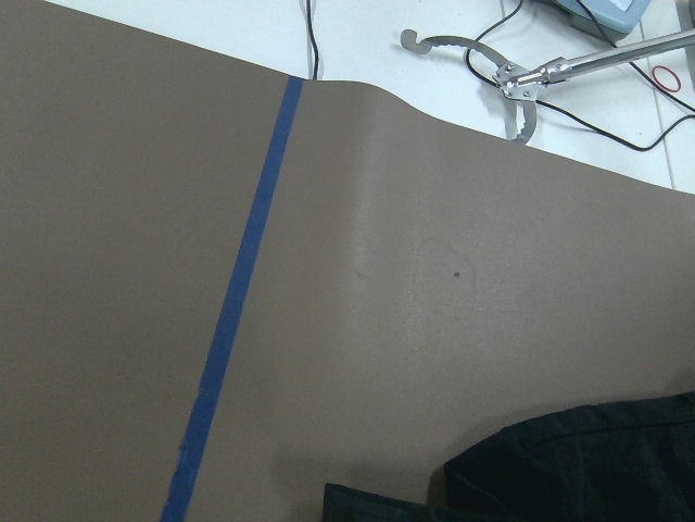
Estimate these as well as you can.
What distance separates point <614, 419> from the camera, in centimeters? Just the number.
27.6
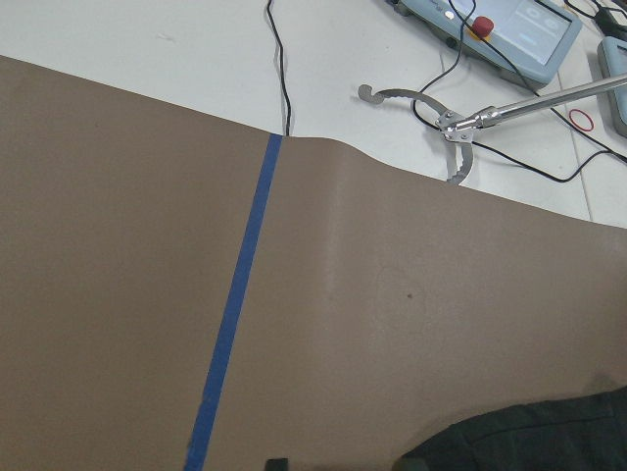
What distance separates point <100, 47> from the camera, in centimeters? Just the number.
51.1
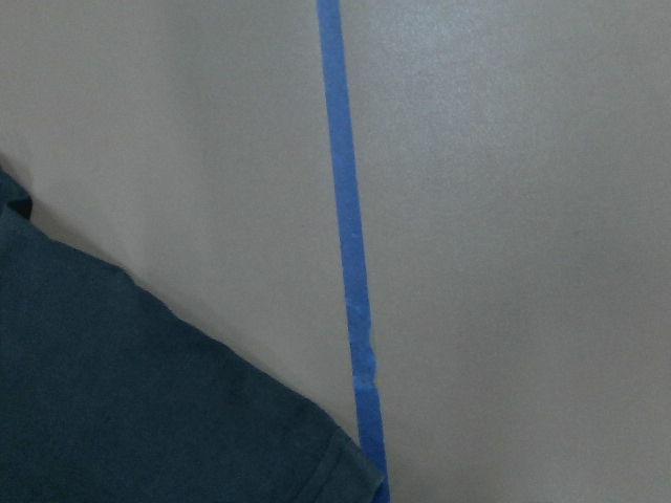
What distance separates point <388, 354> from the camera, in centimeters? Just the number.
19.7
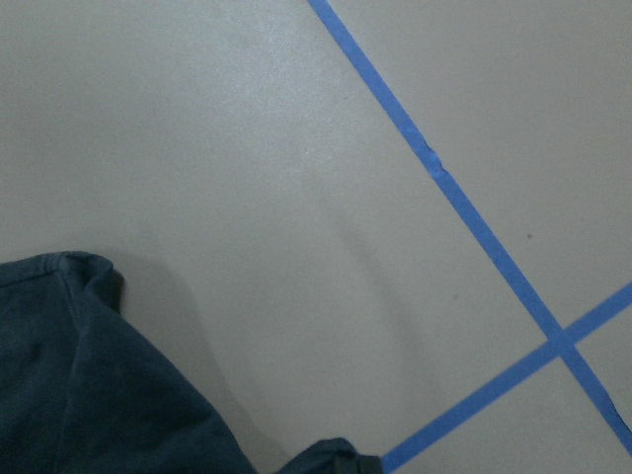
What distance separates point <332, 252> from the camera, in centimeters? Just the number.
26.4
